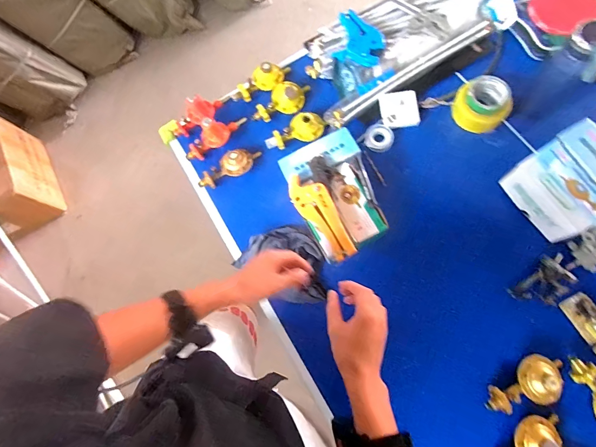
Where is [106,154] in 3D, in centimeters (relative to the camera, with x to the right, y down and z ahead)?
(-93.9, -34.0, 162.2)

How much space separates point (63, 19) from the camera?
1.467 m

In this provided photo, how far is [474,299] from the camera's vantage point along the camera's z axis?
28.80 inches

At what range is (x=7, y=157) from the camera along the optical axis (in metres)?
1.463

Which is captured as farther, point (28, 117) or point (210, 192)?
point (28, 117)

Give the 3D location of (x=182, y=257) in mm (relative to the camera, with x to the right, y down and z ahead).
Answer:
(-597, 177, 1704)

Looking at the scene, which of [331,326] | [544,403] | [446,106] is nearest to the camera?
[331,326]

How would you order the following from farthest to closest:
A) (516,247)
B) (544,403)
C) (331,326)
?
(516,247)
(544,403)
(331,326)

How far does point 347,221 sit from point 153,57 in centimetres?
154.6

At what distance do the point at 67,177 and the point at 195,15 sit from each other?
1072 mm

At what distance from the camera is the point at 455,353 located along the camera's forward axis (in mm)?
713

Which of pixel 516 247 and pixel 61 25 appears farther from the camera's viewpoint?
pixel 61 25

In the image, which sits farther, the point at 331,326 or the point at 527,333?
the point at 527,333

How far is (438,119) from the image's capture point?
0.780 meters

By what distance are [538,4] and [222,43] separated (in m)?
1.238

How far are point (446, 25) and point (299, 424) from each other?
3.173ft

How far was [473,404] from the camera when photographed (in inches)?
25.20

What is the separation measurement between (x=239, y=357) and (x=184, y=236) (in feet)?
3.795

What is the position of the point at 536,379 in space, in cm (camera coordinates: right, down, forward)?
(44.6, 29.1, 58.8)

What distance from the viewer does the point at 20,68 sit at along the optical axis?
1.486 meters

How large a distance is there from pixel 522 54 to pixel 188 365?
3.460 ft

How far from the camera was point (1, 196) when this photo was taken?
1455 millimetres

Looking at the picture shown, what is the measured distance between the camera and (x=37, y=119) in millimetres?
1648
